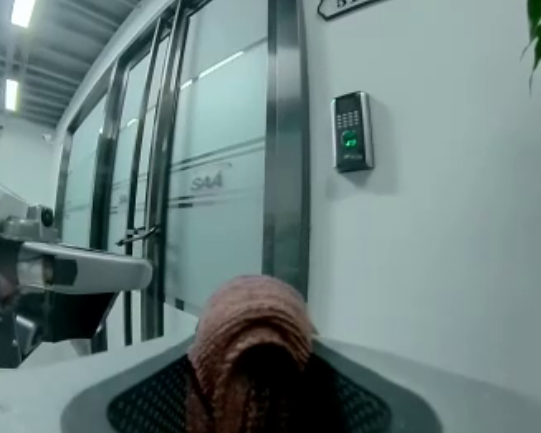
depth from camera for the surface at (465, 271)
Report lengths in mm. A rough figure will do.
Along the camera's viewing axis, the surface at (465, 271) is 408 millimetres out.
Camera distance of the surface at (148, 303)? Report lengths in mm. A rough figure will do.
The surface at (148, 303) lies at roughly 1082 millimetres from the camera.
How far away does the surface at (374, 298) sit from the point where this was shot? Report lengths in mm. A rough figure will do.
The picture puts the surface at (374, 298) at a depth of 506 millimetres.
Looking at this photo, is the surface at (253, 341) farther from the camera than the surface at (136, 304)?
no
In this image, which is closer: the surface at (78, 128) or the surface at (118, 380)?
Of the surface at (78, 128) and the surface at (118, 380), the lower depth value goes to the surface at (118, 380).
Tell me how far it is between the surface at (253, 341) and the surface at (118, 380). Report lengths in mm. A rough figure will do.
Measured point to point, the surface at (253, 341) and the surface at (118, 380) are 38 millimetres apart.
